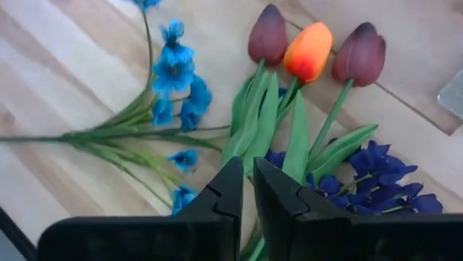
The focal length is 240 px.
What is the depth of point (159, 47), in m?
0.24
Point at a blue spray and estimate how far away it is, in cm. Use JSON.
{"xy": [173, 72], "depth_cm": 19.8}
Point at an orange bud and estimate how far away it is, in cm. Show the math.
Pixel: (309, 51)
Edge pixels: (293, 74), (329, 29)
Apparent span = sqrt((329 - 293)^2 + (74 - 29)^2) = 58 px
Actual span: about 4.4 cm
Depth = focal length * actual span / apparent span = 240 * 4.4 / 58 = 18.2 cm
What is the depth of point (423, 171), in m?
0.19
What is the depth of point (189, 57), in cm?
20.1
